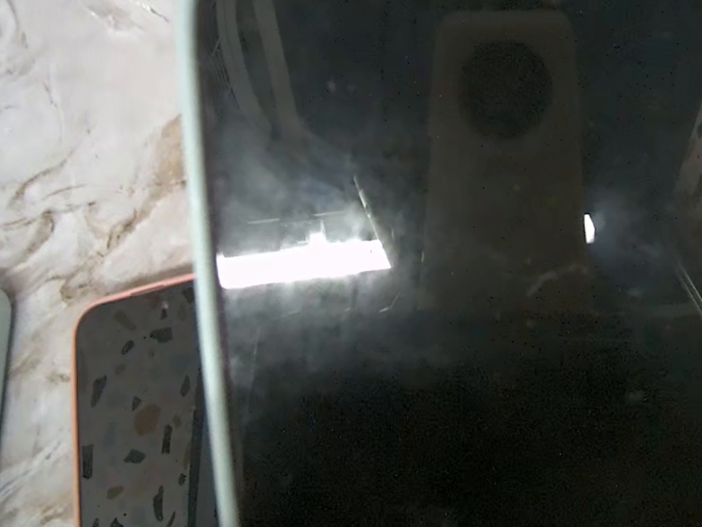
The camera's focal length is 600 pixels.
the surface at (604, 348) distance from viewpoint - 0.075 m.
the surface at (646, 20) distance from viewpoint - 0.065 m.
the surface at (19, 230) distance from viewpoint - 0.314 m.
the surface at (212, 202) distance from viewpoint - 0.082 m.
